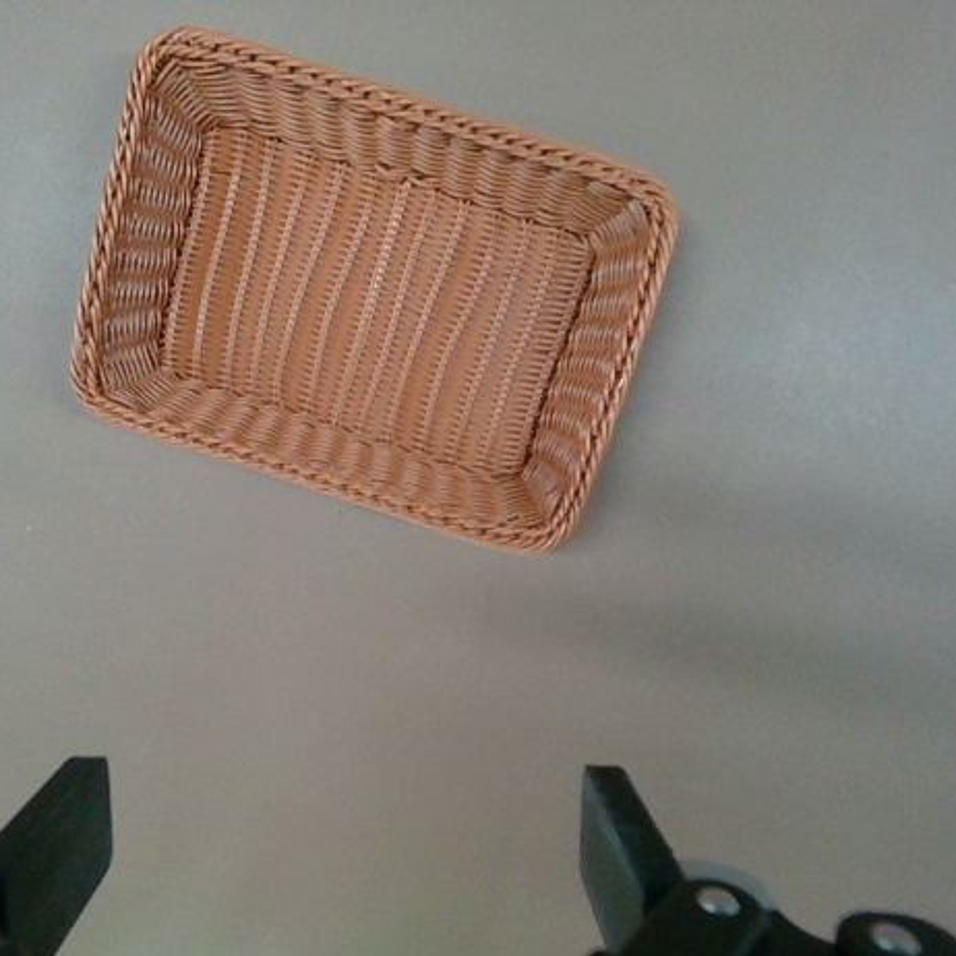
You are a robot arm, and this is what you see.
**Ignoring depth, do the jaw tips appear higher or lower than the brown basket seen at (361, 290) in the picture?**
lower

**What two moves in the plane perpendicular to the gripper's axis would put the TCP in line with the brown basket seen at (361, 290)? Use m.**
left by 0.016 metres and up by 0.175 metres

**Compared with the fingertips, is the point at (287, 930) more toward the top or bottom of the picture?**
bottom

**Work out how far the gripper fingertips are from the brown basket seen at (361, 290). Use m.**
about 0.441 metres

